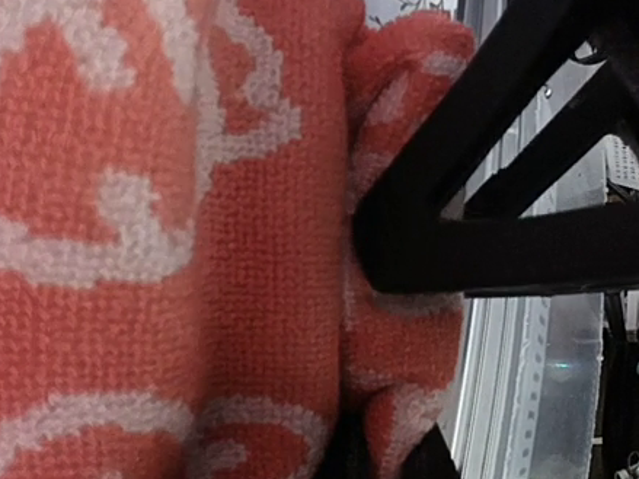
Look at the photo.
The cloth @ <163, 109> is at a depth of 5.0 cm.
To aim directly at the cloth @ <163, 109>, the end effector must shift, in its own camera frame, up.
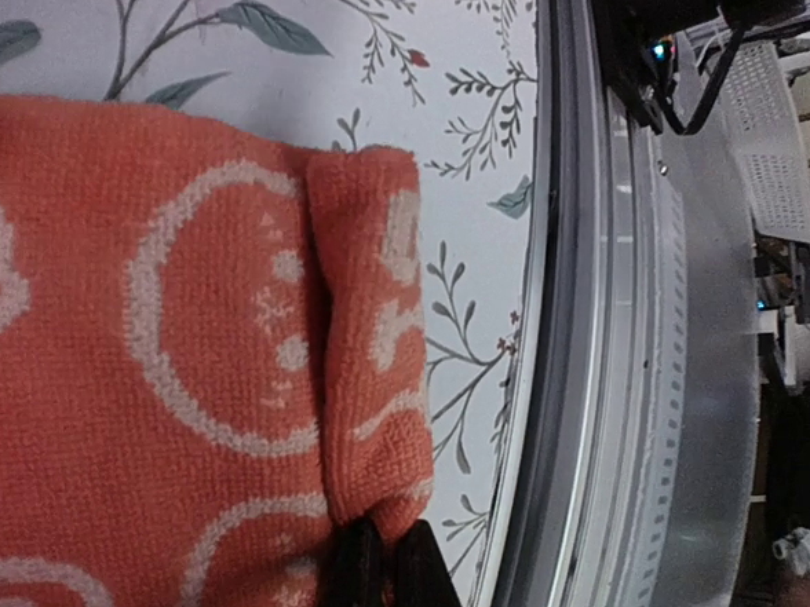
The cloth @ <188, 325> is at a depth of 6.9 cm.
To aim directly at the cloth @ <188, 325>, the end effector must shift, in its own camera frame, up.
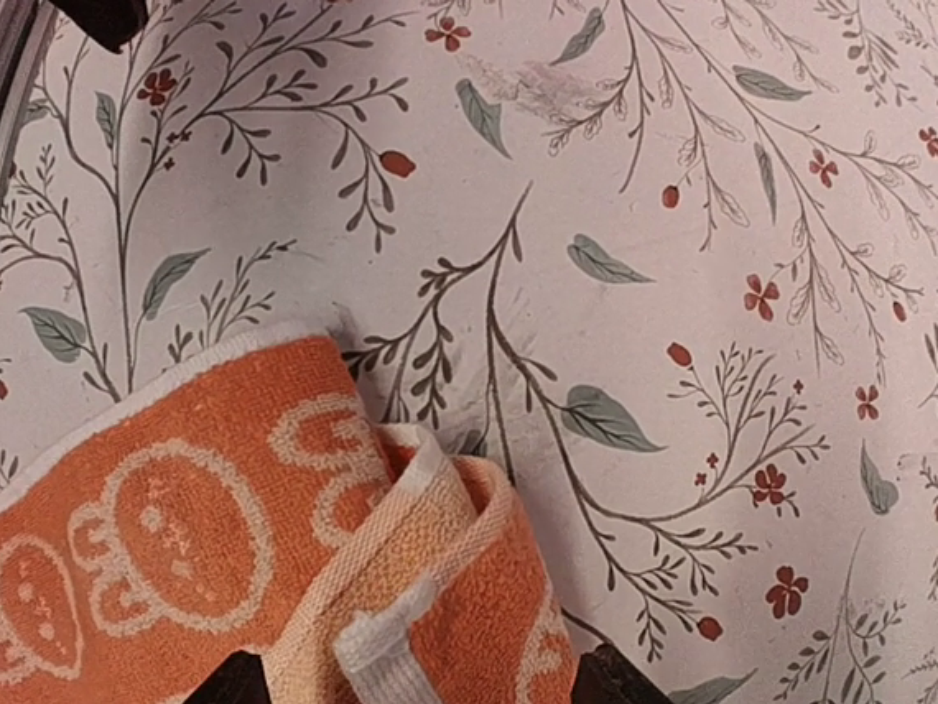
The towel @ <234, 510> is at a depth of 12.4 cm.
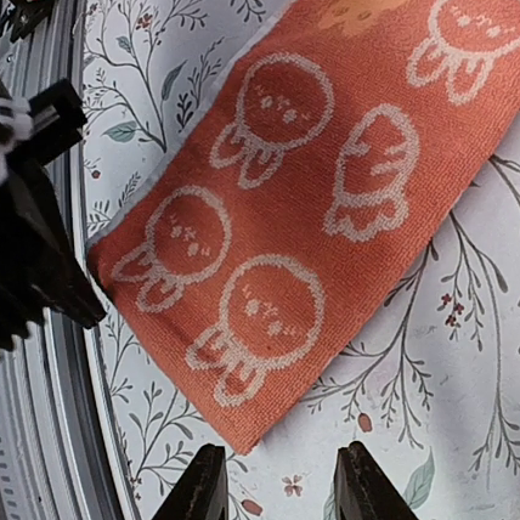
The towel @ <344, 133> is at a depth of 16.8 cm.
